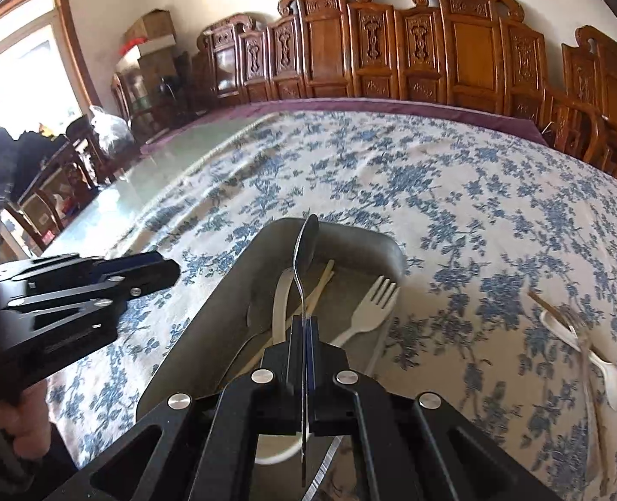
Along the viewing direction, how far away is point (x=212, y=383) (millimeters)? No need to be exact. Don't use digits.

One hundred eighty-four millimetres

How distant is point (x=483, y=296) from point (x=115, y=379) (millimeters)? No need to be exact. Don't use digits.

Three hundred sixty-two millimetres

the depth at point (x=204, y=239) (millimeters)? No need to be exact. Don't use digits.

Three hundred twenty-one millimetres

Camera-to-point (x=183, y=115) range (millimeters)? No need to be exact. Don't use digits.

One thousand four hundred eighty-five millimetres

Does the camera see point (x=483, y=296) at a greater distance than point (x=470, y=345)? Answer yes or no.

Yes

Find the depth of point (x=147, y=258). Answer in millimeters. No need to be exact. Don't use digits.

One hundred sixty-one millimetres

